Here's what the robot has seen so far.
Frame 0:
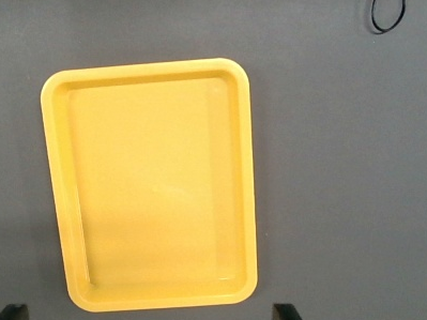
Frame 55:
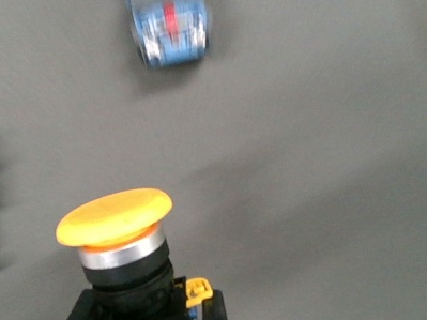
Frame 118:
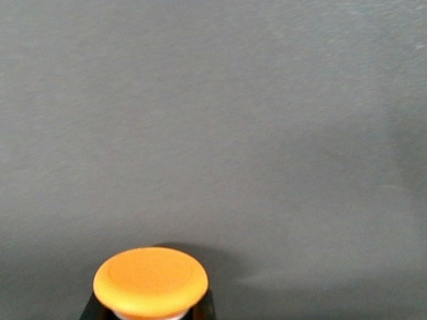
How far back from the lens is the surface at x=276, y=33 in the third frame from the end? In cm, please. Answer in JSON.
{"value_cm": 54.8}
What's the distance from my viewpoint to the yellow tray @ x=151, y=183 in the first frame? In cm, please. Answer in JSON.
{"value_cm": 56.6}
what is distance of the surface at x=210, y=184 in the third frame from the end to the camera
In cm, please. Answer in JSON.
{"value_cm": 57.2}
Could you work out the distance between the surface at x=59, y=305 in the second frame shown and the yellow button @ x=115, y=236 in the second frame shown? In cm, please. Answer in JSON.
{"value_cm": 13.9}
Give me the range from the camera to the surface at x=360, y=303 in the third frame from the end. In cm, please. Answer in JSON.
{"value_cm": 62.5}
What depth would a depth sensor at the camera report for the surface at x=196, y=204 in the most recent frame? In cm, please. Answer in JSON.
{"value_cm": 16.7}
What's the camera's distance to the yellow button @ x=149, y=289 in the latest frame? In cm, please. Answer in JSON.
{"value_cm": 13.0}
